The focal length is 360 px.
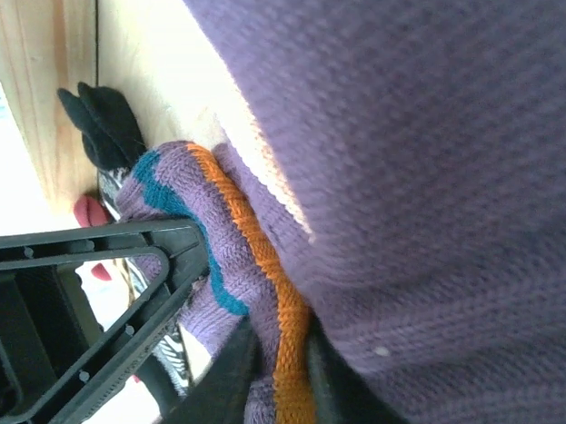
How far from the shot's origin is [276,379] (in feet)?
0.245

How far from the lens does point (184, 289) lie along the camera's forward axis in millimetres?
95

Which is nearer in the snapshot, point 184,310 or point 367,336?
point 367,336

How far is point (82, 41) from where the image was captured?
18.7 centimetres

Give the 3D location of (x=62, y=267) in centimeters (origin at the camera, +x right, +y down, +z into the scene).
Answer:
(-7.0, 1.8, 11.2)

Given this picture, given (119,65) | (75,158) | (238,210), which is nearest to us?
(238,210)

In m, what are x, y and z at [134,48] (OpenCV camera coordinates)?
(-0.063, -0.070, 0.151)

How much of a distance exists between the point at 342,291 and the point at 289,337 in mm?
17

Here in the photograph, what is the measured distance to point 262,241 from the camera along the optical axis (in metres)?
0.085

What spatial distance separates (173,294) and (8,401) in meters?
0.053

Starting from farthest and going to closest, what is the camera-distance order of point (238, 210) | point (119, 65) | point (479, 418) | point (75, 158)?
1. point (75, 158)
2. point (119, 65)
3. point (238, 210)
4. point (479, 418)

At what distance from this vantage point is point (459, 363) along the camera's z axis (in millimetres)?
61

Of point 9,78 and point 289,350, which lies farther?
point 9,78

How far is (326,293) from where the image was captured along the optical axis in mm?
72

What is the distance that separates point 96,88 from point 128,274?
0.270 meters

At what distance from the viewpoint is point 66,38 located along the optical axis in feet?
0.593

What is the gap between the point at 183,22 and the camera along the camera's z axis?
0.110m

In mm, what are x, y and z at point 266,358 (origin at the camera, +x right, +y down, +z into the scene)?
(-4, 31, 76)

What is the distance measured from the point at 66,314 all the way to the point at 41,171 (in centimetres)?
22.8

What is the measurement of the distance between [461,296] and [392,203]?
0.73 inches

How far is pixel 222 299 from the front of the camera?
0.294 ft

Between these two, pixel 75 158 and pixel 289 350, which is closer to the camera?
pixel 289 350
